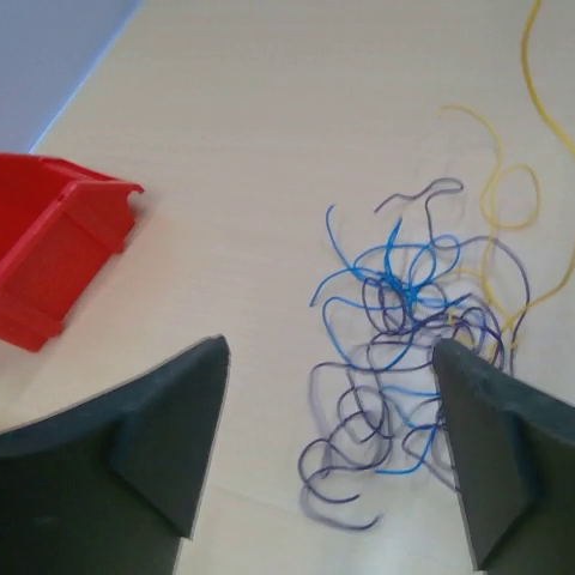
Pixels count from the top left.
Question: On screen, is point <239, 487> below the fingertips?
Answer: yes

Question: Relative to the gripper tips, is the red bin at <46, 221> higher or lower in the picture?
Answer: higher

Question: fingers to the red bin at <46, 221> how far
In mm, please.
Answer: 318

